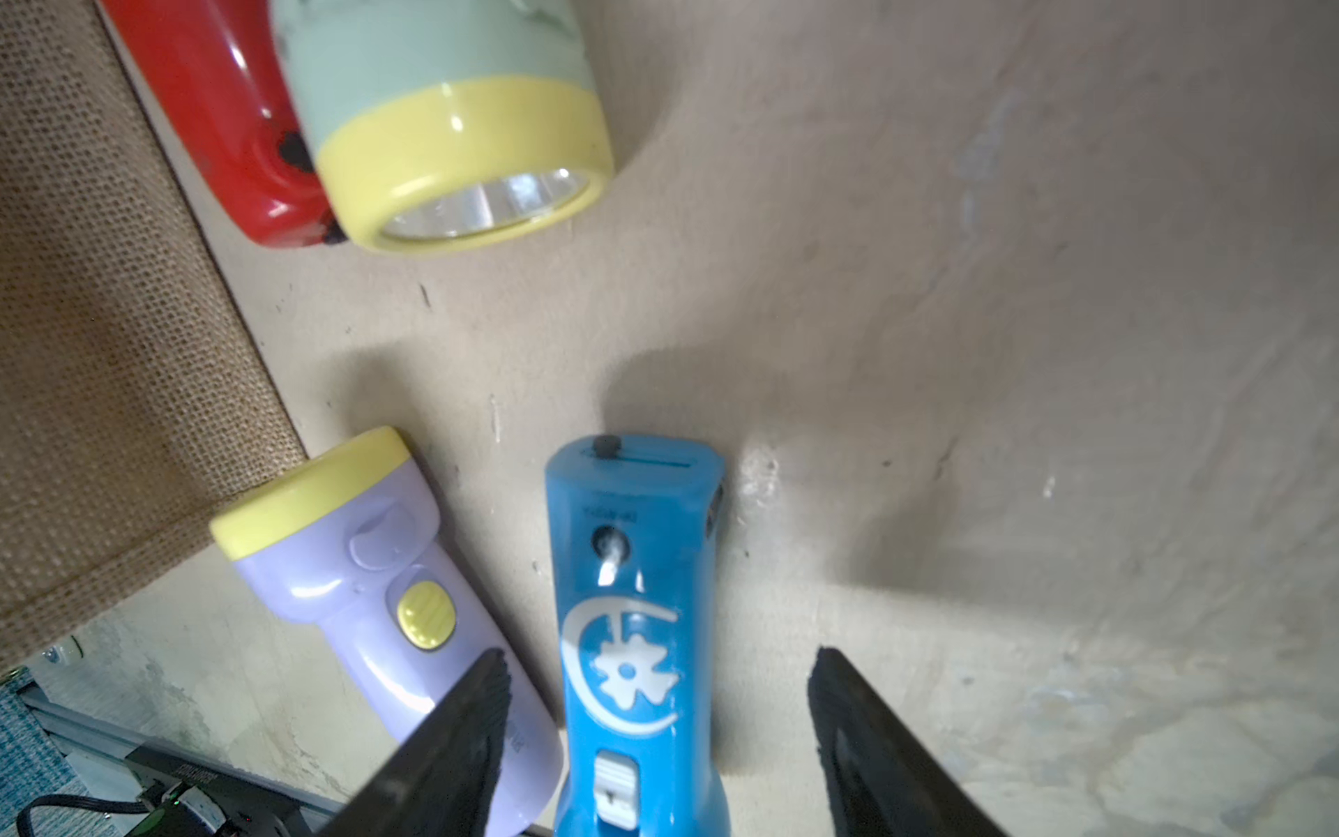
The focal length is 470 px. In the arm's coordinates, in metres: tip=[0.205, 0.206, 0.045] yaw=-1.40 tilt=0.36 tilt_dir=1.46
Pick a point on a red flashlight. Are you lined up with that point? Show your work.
Red flashlight: pixel (202, 44)
Spot straight below the gripper: (668, 676)
Offset right in the picture ≈ -0.083 m
Offset up in the picture ≈ 0.107 m
Picture right, in the arm's axes = (cos(yaw), sin(yaw)) = (cos(-1.40), sin(-1.40)) = (0.170, -0.985)
Picture up, in the arm's axes = (-sin(yaw), cos(yaw)) = (0.985, 0.170)
Move = offset right * picture right + offset up * picture up = -0.083 * (0.170, -0.985) + 0.107 * (0.985, 0.170) = (0.091, 0.100) m
Target = tip + move = (0.205, 0.206) + (0.091, 0.100) = (0.296, 0.306) m
Distance to move = sqrt(0.091^2 + 0.100^2) = 0.135 m
Lined up (within 0.02 m)? 0.135 >= 0.02, so no
